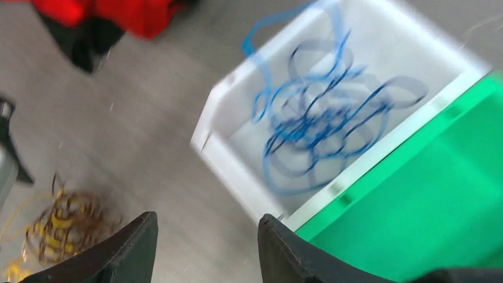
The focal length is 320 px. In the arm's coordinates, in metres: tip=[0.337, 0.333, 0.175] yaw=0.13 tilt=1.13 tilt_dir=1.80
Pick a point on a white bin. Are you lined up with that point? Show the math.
White bin: pixel (396, 42)
Spot straight below the gripper: (244, 241)
Gap right in the image ≈ 0.127 m
Gap up in the image ≈ 0.141 m
Image right, in the arm's axes = (cos(yaw), sin(yaw)) = (cos(0.13), sin(0.13)) = (0.992, 0.130)
Image up, in the arm's axes = (-sin(yaw), cos(yaw)) = (-0.130, 0.992)
Move = gap right * image right + gap up * image up = 0.127 * (0.992, 0.130) + 0.141 * (-0.130, 0.992) = (0.108, 0.156) m
Goal = tip + move = (0.337, 0.333) + (0.108, 0.156) = (0.445, 0.489) m
Length of the move = sqrt(0.108^2 + 0.156^2) = 0.190 m
Lined up (within 0.02 m)? 0.190 >= 0.02, so no
